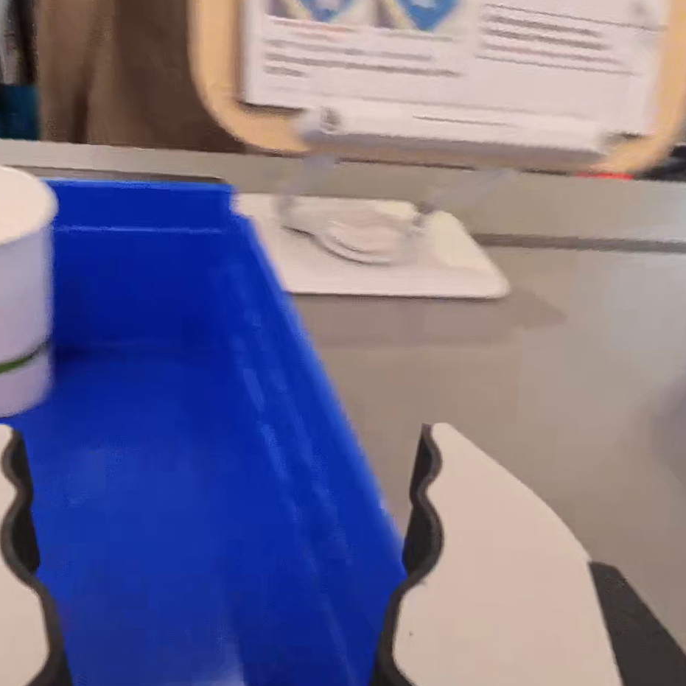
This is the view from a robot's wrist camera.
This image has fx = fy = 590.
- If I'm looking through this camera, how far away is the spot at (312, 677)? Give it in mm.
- 215mm.
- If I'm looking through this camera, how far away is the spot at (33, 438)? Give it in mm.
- 300mm.
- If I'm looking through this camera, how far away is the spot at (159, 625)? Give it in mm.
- 232mm.
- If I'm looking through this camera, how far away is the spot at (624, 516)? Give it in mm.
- 367mm.
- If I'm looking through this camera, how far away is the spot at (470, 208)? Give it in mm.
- 694mm.
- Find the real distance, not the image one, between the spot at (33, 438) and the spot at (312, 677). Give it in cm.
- 20cm.
